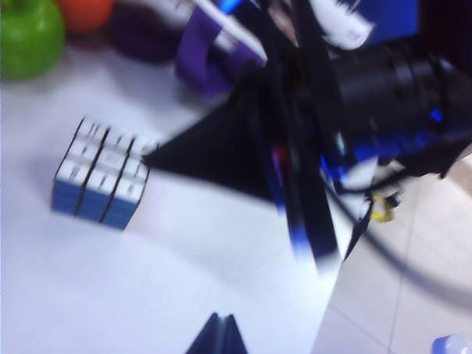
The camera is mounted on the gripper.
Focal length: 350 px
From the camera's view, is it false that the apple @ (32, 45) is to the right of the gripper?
Yes
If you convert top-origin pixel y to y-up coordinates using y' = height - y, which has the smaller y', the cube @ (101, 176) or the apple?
The cube
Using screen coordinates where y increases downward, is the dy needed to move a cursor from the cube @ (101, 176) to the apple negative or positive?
Negative
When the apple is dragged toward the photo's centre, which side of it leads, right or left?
Right
